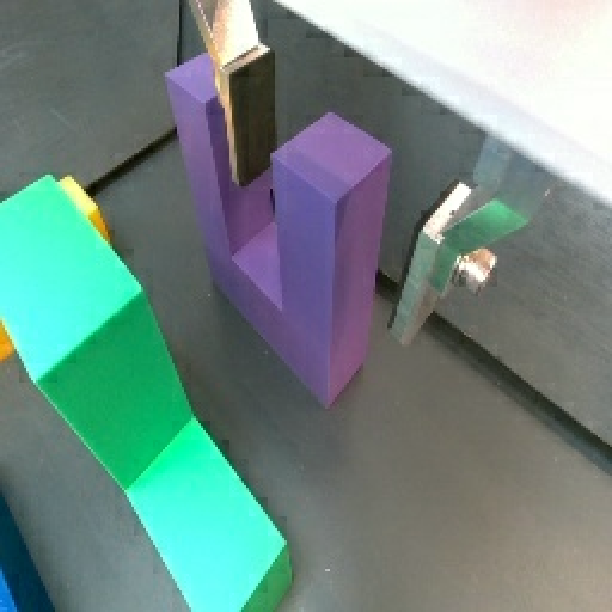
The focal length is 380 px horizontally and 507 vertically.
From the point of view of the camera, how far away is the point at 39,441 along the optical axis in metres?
0.188

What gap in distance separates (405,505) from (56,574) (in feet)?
0.502

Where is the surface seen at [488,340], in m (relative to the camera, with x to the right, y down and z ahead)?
(0.100, 0.013, 0.196)

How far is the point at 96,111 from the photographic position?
0.283 meters

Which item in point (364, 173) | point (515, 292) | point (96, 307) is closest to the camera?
point (96, 307)

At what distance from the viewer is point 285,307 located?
175mm

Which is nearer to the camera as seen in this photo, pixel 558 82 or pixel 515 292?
pixel 558 82

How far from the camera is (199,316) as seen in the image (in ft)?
0.739

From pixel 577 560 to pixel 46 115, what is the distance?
0.366 meters

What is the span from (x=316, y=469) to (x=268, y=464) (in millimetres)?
23

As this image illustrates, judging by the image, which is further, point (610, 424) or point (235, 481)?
point (610, 424)

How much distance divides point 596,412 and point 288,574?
0.151m

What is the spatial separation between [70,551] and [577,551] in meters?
0.218

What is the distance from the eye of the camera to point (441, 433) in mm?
185

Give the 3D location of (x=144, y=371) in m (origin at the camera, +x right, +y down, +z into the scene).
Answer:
(-0.047, 0.014, 0.114)

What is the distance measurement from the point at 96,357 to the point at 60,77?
25.1 centimetres

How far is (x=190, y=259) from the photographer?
249 mm

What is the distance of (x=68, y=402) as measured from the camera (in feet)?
0.319

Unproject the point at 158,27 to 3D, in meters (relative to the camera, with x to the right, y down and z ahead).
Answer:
(-0.117, -0.177, 0.311)

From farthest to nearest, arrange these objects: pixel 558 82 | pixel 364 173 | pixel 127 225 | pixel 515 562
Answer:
1. pixel 127 225
2. pixel 515 562
3. pixel 364 173
4. pixel 558 82

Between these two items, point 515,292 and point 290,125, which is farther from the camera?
point 290,125

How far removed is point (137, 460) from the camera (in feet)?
0.417

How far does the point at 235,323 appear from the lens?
22.2cm
